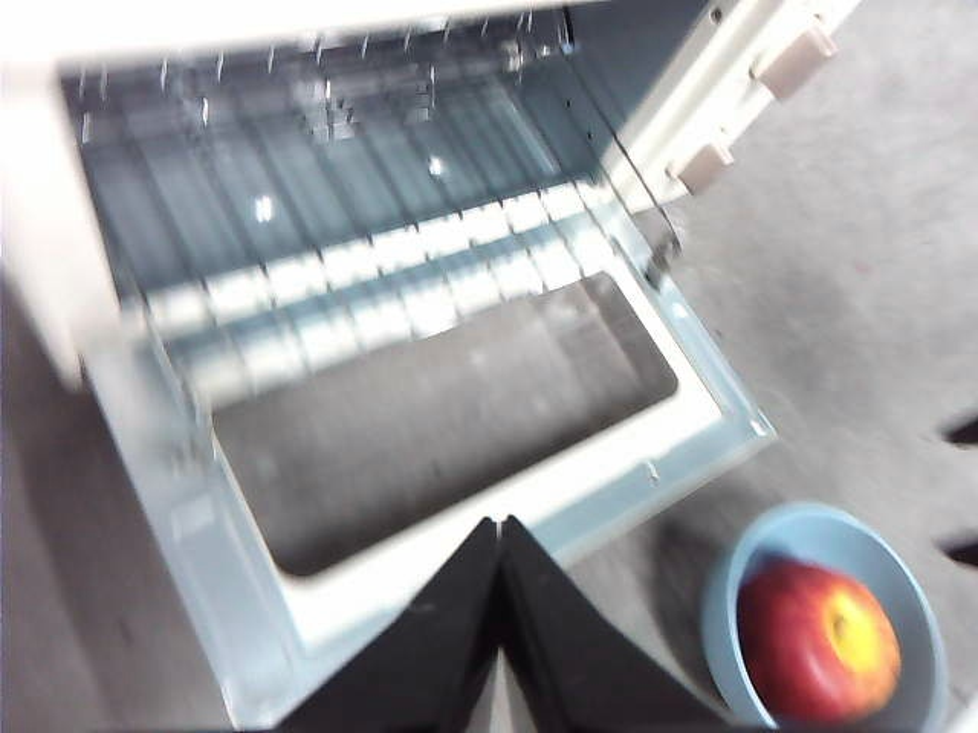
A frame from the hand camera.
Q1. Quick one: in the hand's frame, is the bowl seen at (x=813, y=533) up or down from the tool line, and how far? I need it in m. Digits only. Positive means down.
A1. +0.136

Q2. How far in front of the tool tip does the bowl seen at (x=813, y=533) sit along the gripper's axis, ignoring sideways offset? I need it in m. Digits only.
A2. 0.203

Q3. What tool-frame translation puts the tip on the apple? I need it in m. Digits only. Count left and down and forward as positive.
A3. (-0.142, +0.156, +0.143)

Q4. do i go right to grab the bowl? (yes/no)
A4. yes

